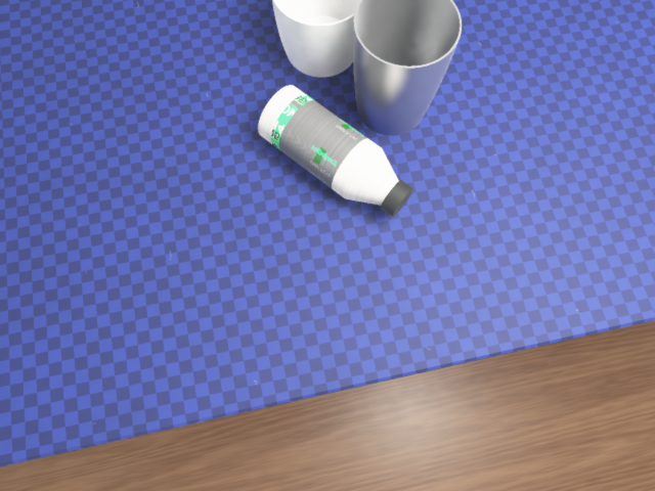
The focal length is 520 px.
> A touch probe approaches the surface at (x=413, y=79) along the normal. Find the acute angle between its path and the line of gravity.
approximately 88°
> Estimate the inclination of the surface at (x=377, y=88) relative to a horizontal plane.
approximately 87°
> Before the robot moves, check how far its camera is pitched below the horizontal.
approximately 72°
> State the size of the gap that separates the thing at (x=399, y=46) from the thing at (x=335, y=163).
approximately 22 millimetres
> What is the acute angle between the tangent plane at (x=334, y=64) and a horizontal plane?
approximately 82°
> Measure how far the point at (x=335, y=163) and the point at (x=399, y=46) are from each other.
approximately 135 millimetres
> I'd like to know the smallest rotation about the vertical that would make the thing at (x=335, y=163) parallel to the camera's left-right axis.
approximately 39°
